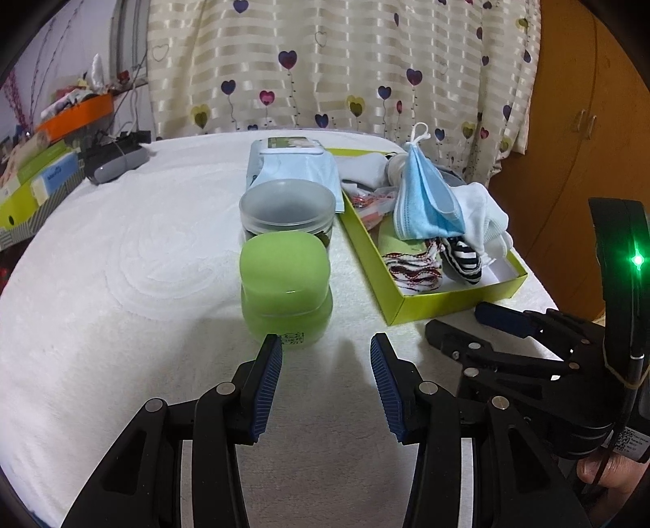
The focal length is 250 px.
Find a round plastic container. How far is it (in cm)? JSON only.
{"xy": [274, 206], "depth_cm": 17.0}
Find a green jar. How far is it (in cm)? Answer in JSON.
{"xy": [283, 266], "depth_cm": 12.5}
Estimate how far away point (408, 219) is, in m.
0.178
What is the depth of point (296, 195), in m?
0.181
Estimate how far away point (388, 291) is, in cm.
16.9
